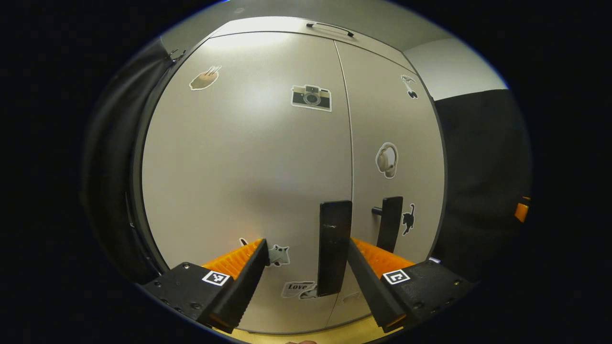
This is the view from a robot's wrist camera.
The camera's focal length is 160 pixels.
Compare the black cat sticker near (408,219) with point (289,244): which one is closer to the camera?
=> Point (289,244)
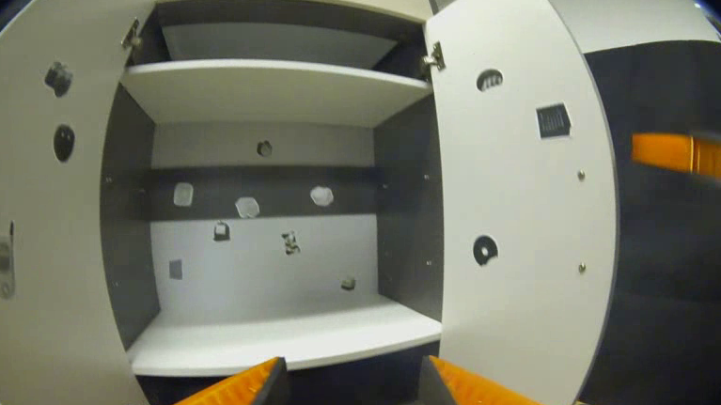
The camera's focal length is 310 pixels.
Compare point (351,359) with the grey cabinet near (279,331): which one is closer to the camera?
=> Point (351,359)
